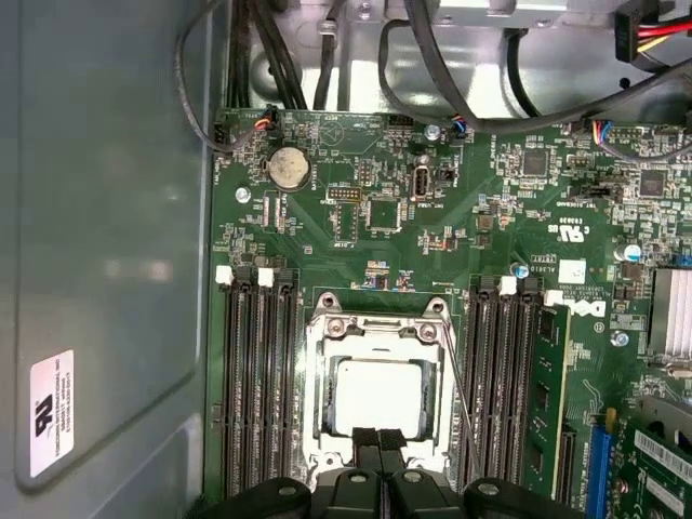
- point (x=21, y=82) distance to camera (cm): 10
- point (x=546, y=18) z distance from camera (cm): 14
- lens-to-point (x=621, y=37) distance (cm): 18
